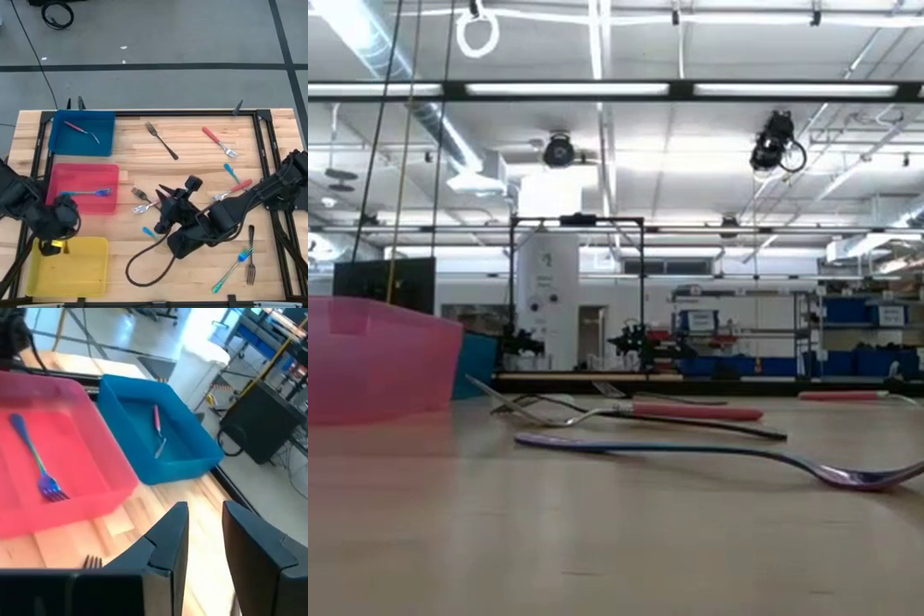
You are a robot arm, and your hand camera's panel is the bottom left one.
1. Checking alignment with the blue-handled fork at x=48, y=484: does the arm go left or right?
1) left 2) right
1)
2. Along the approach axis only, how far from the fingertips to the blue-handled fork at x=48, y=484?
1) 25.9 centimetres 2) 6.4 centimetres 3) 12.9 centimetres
1)
